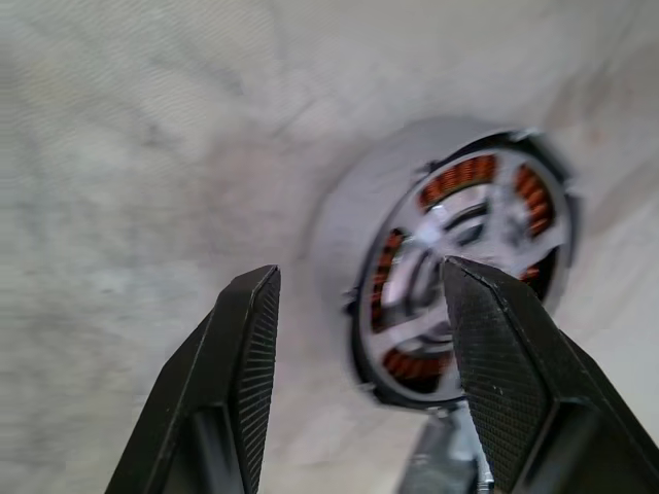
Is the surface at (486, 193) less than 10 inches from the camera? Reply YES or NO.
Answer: YES
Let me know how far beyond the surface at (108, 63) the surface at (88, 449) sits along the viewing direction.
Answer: 1.2 inches
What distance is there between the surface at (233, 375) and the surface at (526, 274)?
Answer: 4.3 inches
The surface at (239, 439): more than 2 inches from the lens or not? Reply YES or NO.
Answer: YES
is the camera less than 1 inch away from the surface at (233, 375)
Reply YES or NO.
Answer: NO
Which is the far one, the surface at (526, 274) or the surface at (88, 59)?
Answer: the surface at (526, 274)
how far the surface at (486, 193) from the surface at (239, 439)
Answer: 3.8 inches
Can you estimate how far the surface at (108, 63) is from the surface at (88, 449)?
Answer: 4.1 inches
